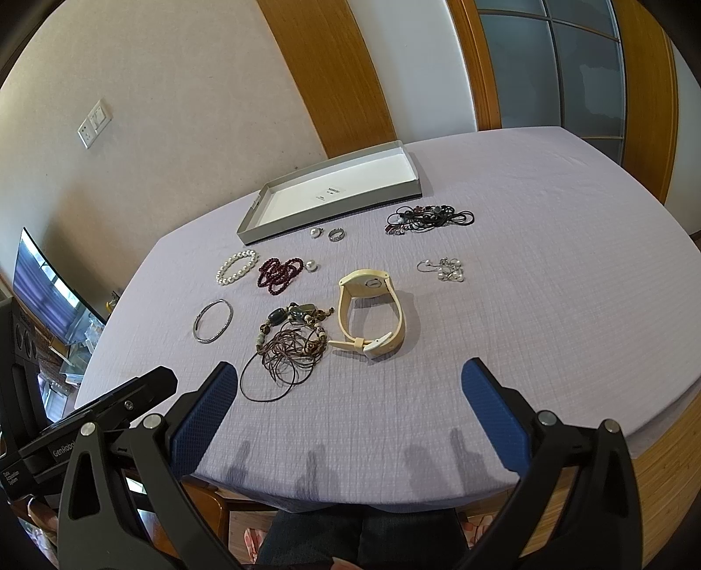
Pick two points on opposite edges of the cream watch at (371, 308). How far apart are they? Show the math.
Real size: about 7.4 cm
Edges: (363, 354), (378, 270)
Size in pixels = sqrt((378 - 363)^2 + (354 - 270)^2) = 85 px
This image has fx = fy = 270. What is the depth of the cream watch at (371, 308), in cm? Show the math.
Distance from the camera = focal length * real size / size in pixels = 270 * 7.4 / 85 = 23.5 cm
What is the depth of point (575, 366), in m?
0.15
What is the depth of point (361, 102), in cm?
47.4
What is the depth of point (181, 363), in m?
0.30
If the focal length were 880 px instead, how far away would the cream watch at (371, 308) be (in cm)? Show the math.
Distance from the camera = focal length * real size / size in pixels = 880 * 7.4 / 85 = 76.6 cm
